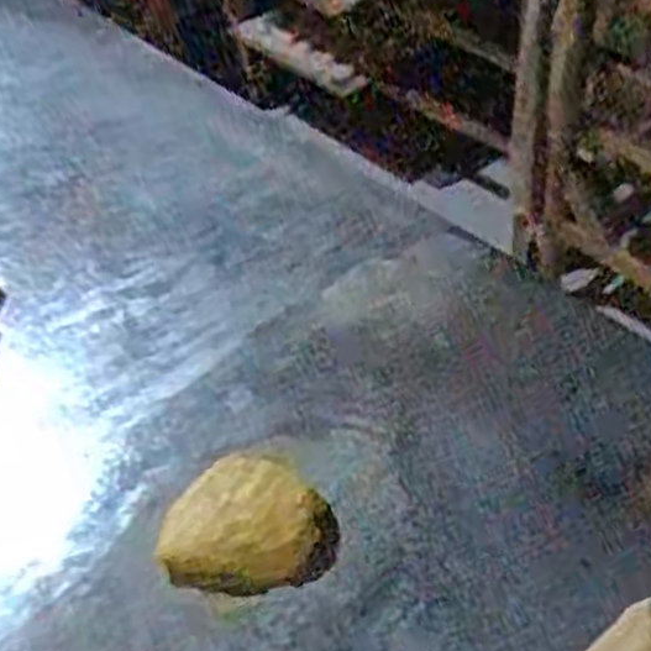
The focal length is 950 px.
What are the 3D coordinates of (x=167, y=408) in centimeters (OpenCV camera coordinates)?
(-11.9, 6.4, 72.8)

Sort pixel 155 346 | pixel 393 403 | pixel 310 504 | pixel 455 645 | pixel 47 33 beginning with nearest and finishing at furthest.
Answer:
pixel 455 645
pixel 310 504
pixel 393 403
pixel 155 346
pixel 47 33

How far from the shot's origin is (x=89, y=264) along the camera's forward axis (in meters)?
0.893

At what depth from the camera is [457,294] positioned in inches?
29.83

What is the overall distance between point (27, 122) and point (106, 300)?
320 mm

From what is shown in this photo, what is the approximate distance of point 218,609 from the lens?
0.598m

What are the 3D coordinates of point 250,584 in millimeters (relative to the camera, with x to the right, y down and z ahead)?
(-49, 168, 606)

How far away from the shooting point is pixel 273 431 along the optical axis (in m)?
0.695

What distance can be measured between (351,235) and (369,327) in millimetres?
142

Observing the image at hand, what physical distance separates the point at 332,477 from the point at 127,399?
18.7cm

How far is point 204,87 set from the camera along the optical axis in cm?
108.0

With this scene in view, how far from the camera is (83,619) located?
605mm

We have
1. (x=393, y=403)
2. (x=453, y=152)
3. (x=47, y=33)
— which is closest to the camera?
(x=393, y=403)

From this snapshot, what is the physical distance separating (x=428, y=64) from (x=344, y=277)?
1.718 ft

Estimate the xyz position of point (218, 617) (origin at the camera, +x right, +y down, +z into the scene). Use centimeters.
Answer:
(-6.9, 18.6, 59.5)

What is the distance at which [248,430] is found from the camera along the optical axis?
0.701 meters

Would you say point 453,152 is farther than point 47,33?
Yes

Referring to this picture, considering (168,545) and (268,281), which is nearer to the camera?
(168,545)

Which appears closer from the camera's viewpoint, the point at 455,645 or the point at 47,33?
the point at 455,645

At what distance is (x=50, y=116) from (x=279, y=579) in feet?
2.156

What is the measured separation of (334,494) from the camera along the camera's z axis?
2.139ft

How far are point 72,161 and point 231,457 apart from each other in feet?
1.561

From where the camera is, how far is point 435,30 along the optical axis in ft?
4.130
